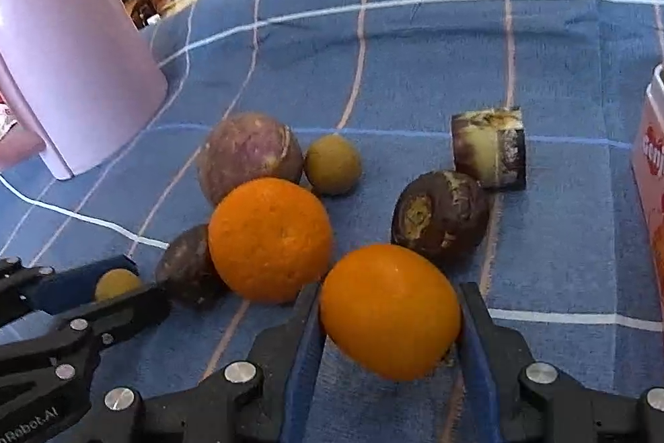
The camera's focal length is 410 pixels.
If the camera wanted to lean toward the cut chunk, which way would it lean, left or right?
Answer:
right
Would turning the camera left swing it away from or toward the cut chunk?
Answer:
away from
